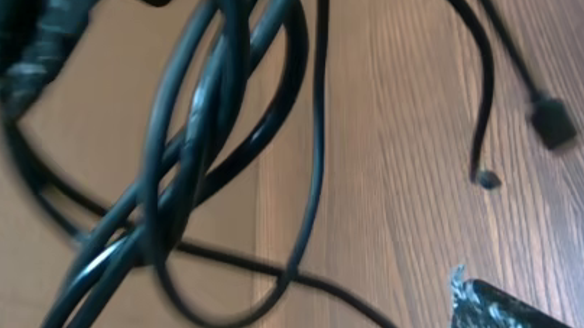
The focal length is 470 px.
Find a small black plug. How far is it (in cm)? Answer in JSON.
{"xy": [550, 117], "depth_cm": 43.5}
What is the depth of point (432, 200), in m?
0.51
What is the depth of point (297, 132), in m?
0.75
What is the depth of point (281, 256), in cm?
68.8
